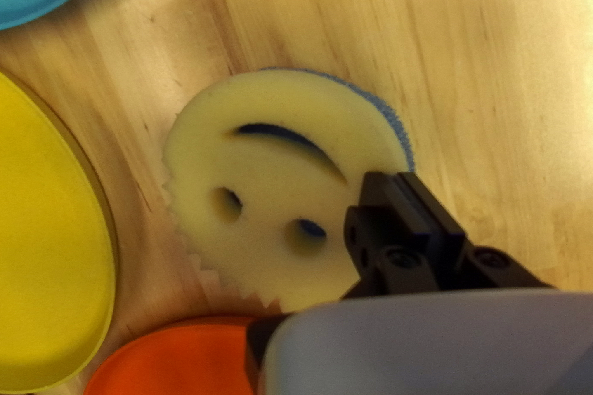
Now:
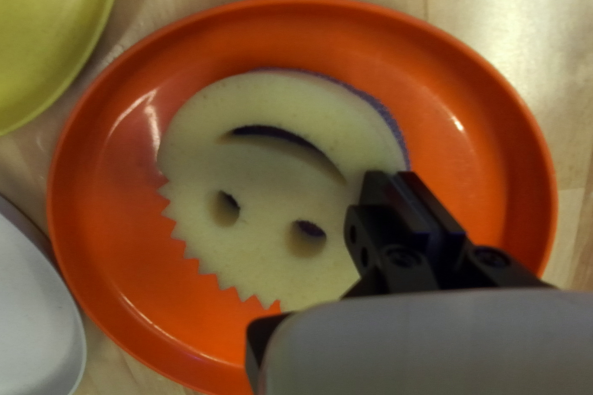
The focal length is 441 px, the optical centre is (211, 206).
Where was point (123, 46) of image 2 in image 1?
[124, 327]
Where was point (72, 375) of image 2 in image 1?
out of view
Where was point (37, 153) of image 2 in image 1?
[75, 386]
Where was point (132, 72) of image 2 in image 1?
[127, 351]
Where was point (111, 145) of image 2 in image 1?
[122, 387]
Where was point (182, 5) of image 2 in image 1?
[159, 306]
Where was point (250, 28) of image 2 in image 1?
[204, 325]
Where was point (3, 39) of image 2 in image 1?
[49, 322]
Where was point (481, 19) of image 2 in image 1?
hidden
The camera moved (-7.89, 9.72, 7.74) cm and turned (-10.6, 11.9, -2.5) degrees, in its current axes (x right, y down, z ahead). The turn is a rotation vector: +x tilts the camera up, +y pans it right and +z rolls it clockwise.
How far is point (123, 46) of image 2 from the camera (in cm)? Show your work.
Match in image 1: (124, 327)
Lens distortion: small
With the camera's turn undone = (124, 327) rotated by (10.6, -11.9, 2.5) degrees = (24, 241)
Disparity in y = 241 − 46 = 195 px
Pixels from centre = 241 − 206 = 35 px
Depth = (focal length × move down − pixels from centre × move ahead) / disparity = (441 × 9.72 − 35 × 7.74) / 195 = (4286.52 − 270.9) / 195 = 4015.62 / 195 = 20.6 cm
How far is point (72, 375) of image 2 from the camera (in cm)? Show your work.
Match in image 1: out of view, so can't triangulate
Estimated depth ≈ 31.0 cm
